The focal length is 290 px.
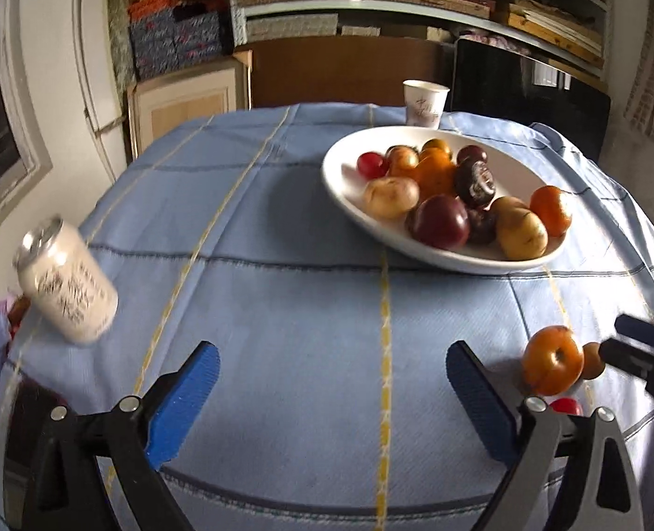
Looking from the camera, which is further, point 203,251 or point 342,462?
point 203,251

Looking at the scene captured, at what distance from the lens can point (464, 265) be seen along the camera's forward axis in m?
0.174

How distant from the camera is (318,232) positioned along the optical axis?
0.246 meters

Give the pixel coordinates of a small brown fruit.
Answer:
(593, 361)

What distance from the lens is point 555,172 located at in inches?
13.95

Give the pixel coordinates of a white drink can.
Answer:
[68,281]

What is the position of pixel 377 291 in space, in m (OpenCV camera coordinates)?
(0.036, 0.018, 0.201)

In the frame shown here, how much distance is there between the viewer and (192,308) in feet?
0.634

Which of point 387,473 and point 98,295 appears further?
point 98,295

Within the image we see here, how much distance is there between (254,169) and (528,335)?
0.334 meters

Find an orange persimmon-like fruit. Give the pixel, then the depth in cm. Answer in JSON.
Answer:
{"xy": [552, 366], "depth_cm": 12.0}

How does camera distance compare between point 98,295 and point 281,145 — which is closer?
point 98,295

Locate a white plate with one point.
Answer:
(346, 192)

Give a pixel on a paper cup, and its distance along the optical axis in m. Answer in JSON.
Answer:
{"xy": [424, 103], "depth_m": 0.369}

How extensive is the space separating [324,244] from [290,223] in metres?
0.042

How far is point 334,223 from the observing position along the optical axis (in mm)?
253

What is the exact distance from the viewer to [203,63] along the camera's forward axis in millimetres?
970

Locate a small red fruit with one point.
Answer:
(565,405)

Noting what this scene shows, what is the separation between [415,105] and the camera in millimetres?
379

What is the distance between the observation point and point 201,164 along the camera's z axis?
0.356 m

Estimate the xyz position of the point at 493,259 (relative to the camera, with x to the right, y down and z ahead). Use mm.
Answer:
(131, -5, 200)

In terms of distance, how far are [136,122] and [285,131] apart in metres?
1.168

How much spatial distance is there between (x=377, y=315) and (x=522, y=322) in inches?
4.43
